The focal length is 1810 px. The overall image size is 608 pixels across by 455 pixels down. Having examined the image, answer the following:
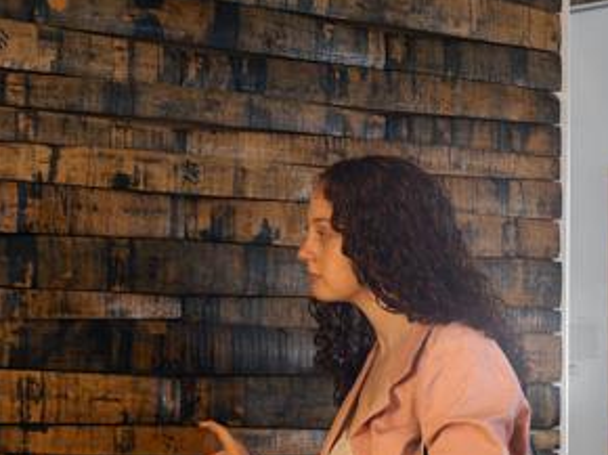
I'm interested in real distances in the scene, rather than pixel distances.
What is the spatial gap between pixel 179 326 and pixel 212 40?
57cm

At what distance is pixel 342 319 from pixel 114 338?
1.51 ft

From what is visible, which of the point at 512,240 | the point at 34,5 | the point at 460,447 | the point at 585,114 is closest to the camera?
the point at 460,447

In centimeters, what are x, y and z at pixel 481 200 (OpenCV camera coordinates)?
(39, -6, 401)

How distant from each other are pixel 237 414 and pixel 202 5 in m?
0.81

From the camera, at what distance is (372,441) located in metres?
2.90

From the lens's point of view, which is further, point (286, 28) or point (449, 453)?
point (286, 28)

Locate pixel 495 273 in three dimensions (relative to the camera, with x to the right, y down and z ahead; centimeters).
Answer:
(42, 10, 400)

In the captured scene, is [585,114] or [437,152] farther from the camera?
[585,114]

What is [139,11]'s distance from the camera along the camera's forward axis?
11.5ft

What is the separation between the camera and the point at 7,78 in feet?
10.9

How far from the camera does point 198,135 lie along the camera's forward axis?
3.60 m

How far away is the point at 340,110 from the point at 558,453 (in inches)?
37.8

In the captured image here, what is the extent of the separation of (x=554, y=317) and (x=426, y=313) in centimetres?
127

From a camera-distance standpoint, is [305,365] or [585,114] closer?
[305,365]

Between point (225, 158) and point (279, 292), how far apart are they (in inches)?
11.8

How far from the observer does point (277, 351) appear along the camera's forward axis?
3686 mm

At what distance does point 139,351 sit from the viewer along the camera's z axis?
3477mm

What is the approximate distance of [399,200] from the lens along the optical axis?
2943 mm

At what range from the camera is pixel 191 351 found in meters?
3.55

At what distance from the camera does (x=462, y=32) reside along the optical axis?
3987mm

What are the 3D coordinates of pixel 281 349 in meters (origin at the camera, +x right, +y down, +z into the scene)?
(-0.04, 0.25, 3.69)

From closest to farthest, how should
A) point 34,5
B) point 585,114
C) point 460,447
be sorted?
point 460,447 → point 34,5 → point 585,114
